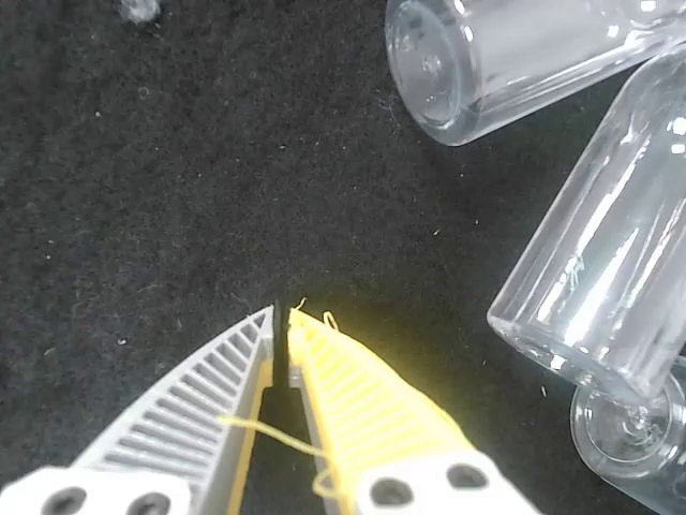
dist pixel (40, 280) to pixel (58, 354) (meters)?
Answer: 0.019 meters
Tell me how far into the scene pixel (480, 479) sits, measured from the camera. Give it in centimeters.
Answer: 7.2 centimeters
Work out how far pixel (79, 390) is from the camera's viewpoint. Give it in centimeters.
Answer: 12.5 centimeters
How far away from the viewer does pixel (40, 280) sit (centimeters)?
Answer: 12.5 centimeters
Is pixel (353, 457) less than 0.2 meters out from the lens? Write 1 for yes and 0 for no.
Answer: 1
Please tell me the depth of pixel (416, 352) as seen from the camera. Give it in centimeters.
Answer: 13.9 centimeters
